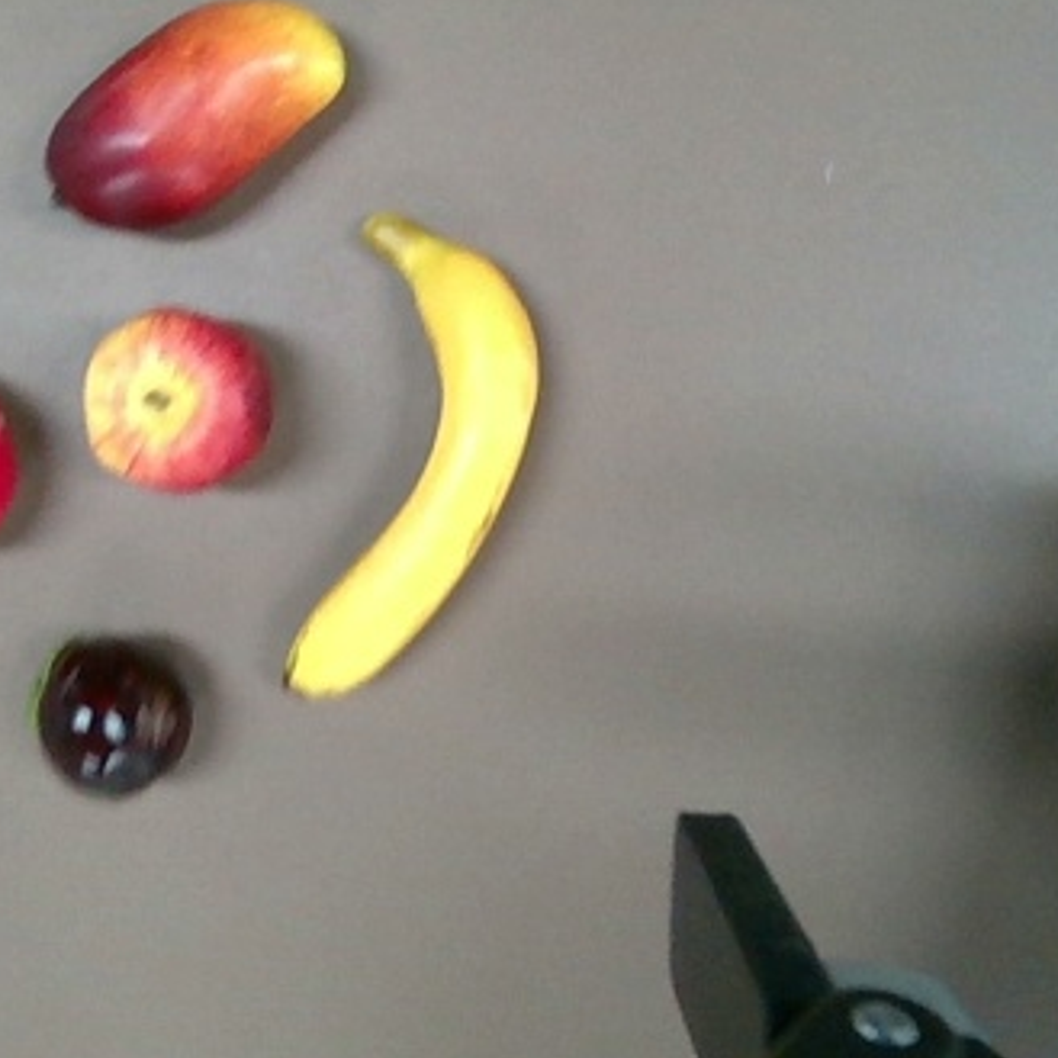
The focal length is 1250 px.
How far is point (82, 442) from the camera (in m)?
0.517
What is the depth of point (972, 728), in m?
0.484
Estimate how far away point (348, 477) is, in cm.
50.7
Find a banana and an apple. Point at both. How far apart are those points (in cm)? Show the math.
Banana: at (435, 458), depth ≈ 47.5 cm
Apple: at (175, 403), depth ≈ 44.7 cm
Gap in the image plane ≈ 9.7 cm
Depth gap = 47.5 - 44.7 = 2.8 cm
Total distance = √(gap in the image plane² + depth gap²) = √(9.7² + 2.8²) = 10.1 cm
